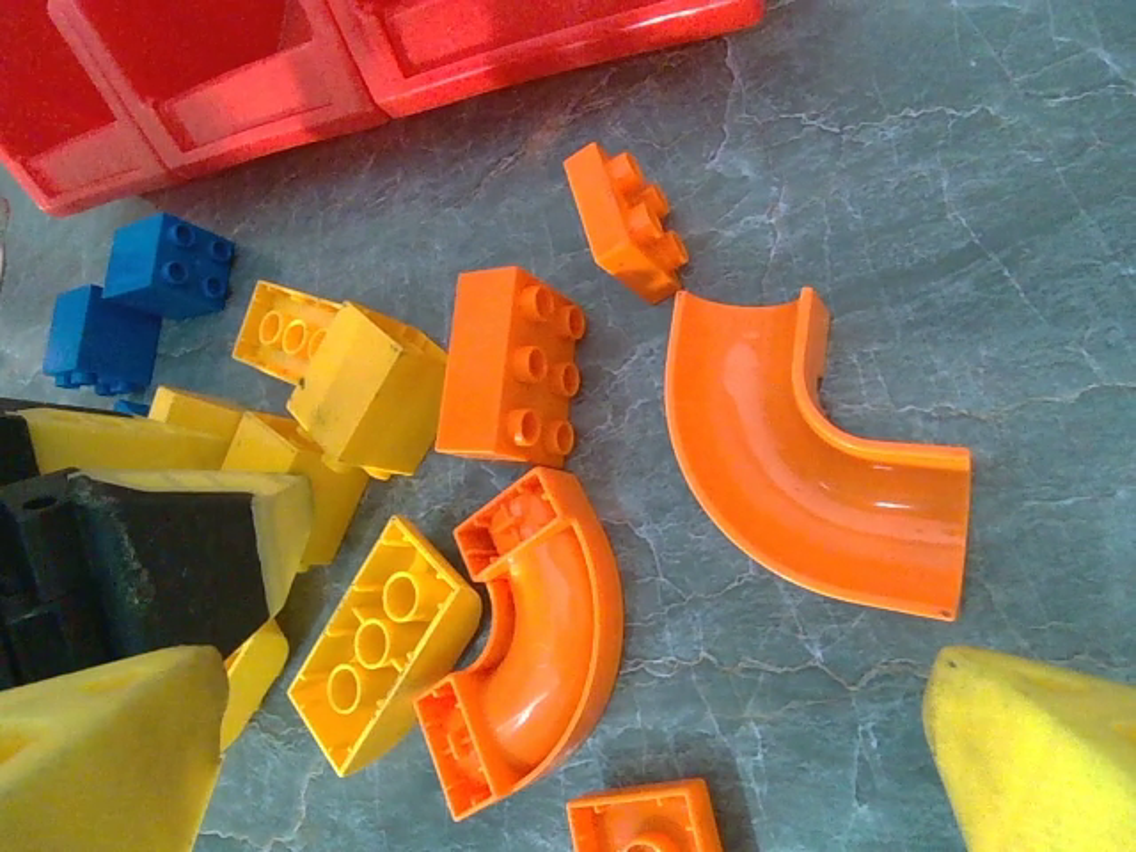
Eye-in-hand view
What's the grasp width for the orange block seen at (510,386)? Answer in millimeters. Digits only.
35
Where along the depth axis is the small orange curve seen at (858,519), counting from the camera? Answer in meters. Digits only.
0.141
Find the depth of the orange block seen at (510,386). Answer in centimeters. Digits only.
17.1
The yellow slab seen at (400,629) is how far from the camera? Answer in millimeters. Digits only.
187
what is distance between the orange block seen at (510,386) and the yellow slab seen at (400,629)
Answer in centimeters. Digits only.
7.4
